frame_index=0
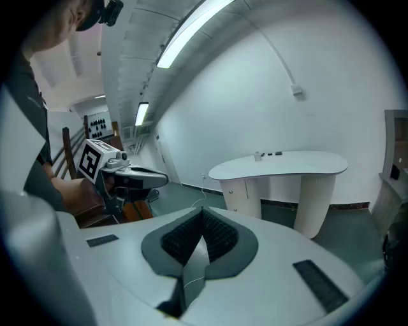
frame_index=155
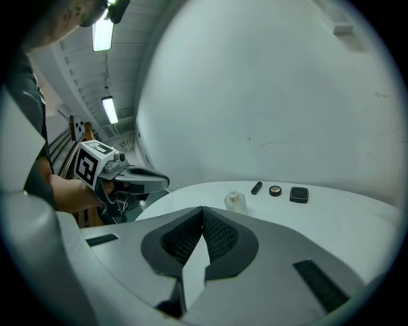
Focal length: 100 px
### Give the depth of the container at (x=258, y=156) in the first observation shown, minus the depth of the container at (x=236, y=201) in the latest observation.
0.58 meters

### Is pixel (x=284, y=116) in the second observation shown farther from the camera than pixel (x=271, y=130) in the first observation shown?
No

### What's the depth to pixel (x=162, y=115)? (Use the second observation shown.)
0.96 meters

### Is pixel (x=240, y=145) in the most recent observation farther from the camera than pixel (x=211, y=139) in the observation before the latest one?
No

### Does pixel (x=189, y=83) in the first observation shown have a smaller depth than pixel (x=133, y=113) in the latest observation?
Yes

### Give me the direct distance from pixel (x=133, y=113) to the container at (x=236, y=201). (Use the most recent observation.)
3.43 meters

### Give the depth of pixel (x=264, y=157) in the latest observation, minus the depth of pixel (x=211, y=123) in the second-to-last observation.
-1.03 meters

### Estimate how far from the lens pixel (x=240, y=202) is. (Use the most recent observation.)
0.27 meters

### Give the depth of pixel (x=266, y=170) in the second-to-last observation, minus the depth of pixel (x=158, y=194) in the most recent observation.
-1.81 meters

